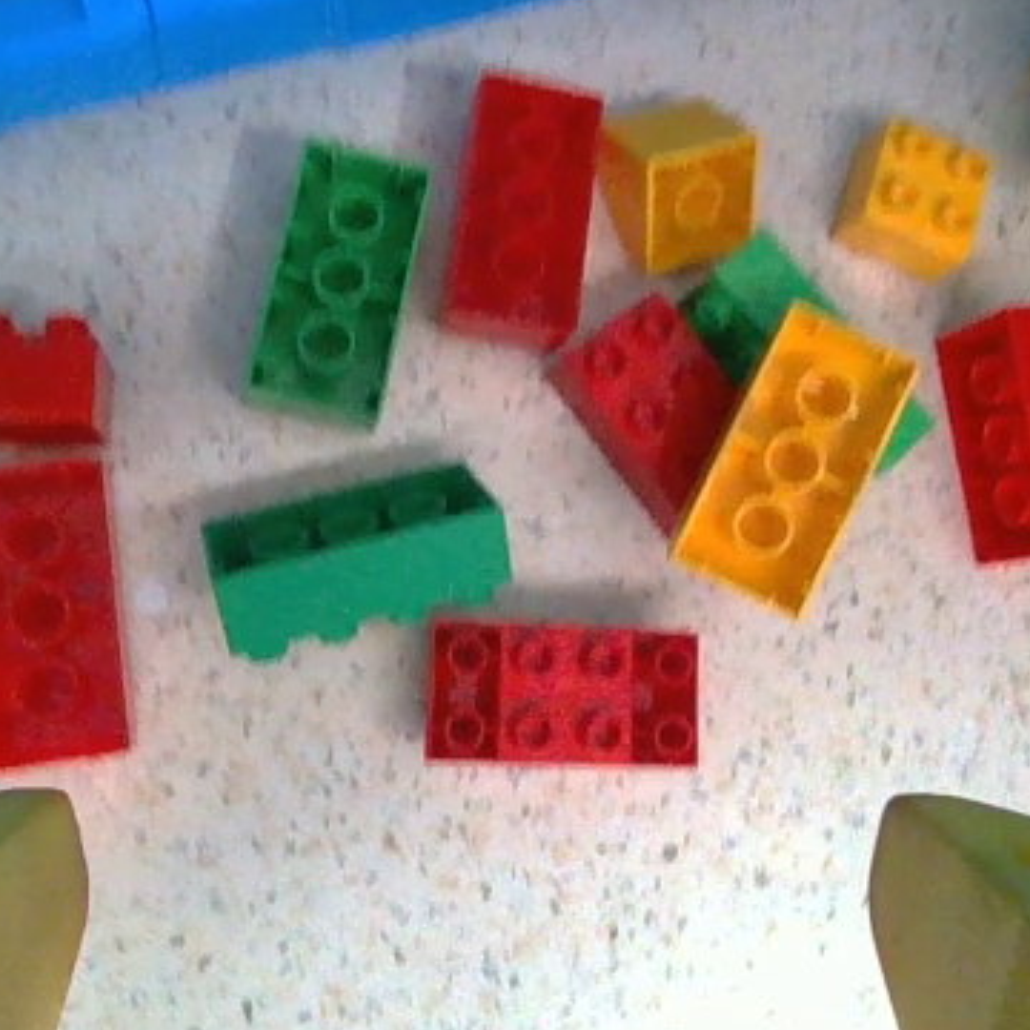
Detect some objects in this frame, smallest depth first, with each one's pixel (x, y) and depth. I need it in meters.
green toy brick: [327, 565], 0.235 m
yellow toy brick: [813, 422], 0.245 m
red toy brick: [522, 693], 0.251 m
green toy brick: [748, 296], 0.266 m
green toy brick: [341, 278], 0.267 m
red toy brick: [513, 276], 0.268 m
red toy brick: [648, 390], 0.271 m
yellow toy brick: [679, 181], 0.279 m
yellow toy brick: [914, 195], 0.290 m

